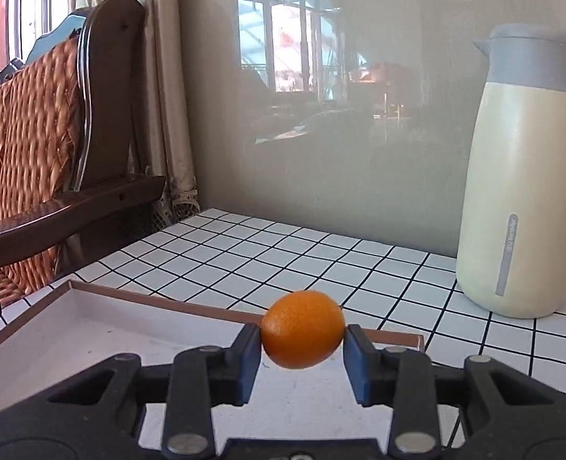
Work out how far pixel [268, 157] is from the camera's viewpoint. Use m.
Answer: Looks like 0.619m.
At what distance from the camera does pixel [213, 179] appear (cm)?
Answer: Roughly 70.7cm from the viewpoint.
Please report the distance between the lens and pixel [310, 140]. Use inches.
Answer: It's 22.3in away.
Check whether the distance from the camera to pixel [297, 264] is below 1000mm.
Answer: Yes
